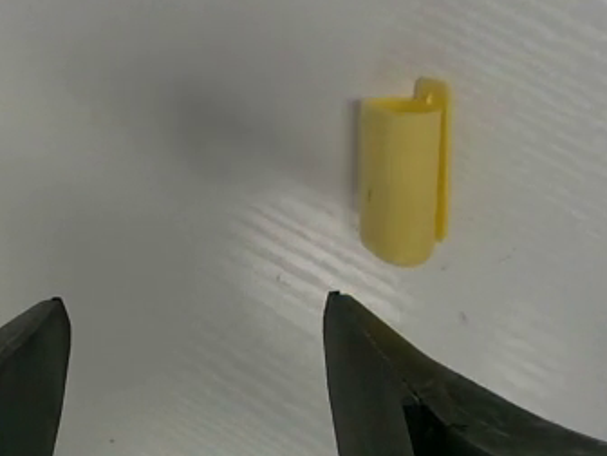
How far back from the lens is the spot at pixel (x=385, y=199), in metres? about 0.189 metres
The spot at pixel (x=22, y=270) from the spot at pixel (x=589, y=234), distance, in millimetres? about 167 millimetres
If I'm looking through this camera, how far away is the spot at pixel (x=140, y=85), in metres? about 0.195 metres
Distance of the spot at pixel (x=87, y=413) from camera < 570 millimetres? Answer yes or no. yes
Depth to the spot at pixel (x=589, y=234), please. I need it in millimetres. about 192 millimetres
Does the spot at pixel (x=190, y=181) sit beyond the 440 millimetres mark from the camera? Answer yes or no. no
